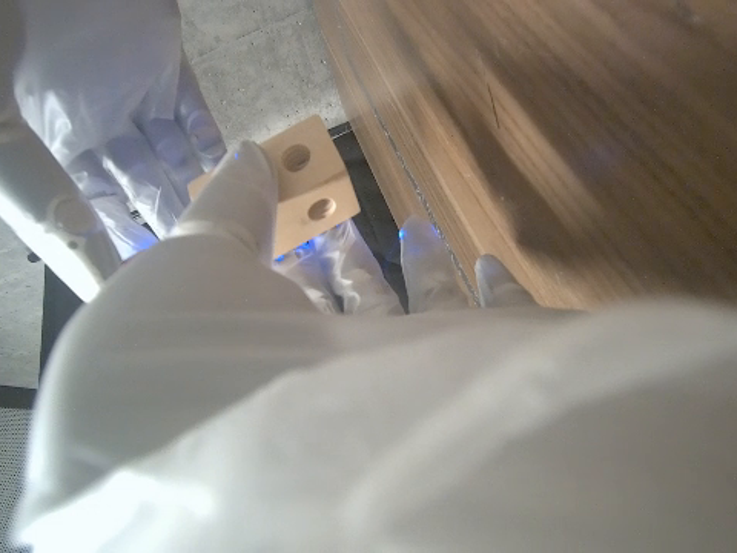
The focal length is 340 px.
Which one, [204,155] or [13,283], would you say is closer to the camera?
[204,155]

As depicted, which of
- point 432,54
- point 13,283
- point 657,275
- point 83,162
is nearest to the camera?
point 657,275

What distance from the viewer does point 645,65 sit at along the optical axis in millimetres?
94

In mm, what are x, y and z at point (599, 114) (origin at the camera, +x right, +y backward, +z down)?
(77, -114, -50)

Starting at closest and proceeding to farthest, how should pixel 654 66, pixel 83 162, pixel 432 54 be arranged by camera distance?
1. pixel 654 66
2. pixel 83 162
3. pixel 432 54

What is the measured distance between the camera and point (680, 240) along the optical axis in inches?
4.00

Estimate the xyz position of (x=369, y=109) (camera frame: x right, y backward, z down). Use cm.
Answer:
(0.1, -50.4, -22.3)

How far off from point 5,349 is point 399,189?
146.0cm

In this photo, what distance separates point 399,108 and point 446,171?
0.11 metres

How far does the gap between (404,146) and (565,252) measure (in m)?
0.27

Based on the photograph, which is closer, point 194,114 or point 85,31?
point 85,31

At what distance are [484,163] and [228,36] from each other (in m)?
0.68

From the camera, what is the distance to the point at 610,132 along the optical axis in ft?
0.37

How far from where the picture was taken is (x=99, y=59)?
148 millimetres

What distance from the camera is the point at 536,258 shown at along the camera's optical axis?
0.19 metres

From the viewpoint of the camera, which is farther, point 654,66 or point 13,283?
point 13,283

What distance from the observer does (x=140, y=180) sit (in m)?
0.19

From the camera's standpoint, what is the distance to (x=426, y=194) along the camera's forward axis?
0.37 metres

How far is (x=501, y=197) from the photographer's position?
0.20 m

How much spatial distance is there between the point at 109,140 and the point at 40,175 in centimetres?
7.1

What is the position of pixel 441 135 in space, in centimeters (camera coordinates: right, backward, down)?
(5.7, -26.6, -10.0)

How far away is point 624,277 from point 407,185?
341 mm

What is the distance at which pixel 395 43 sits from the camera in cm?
28.9
